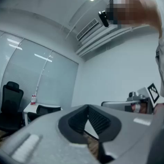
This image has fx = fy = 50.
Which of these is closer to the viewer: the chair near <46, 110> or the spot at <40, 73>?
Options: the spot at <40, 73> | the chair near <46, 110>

the chair near <46, 110>

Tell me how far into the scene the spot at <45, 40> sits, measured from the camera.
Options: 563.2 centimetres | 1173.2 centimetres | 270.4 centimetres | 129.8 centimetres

129.8 centimetres

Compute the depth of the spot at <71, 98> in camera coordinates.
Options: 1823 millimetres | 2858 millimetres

1823 millimetres

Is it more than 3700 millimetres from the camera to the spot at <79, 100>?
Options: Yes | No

No

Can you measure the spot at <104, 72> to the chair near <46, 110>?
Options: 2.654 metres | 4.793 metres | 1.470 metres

1.470 metres

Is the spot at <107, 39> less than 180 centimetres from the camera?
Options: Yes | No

Yes

